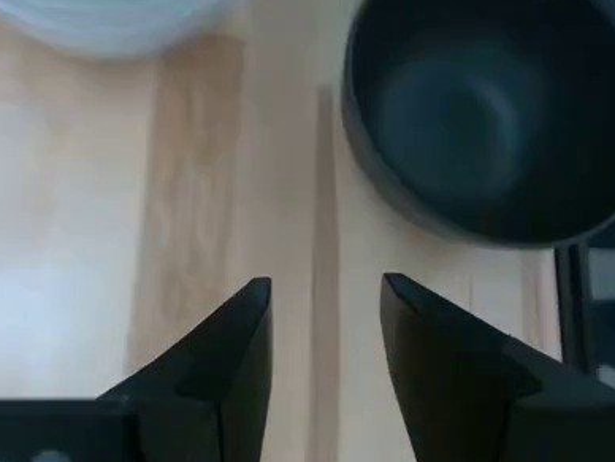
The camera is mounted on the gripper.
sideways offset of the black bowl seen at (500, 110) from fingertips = 0.117 m right
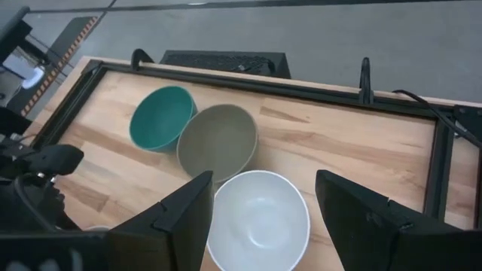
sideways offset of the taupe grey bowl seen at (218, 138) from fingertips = 0.055 m left
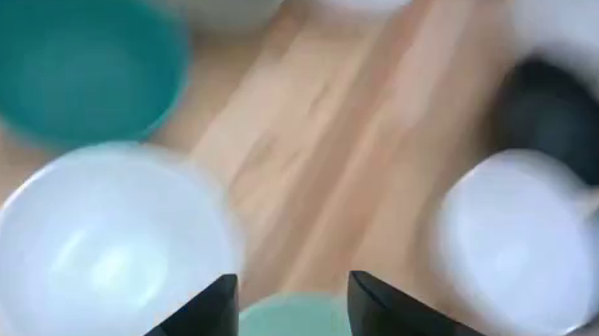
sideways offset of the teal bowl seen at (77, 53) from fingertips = 0.157 m left
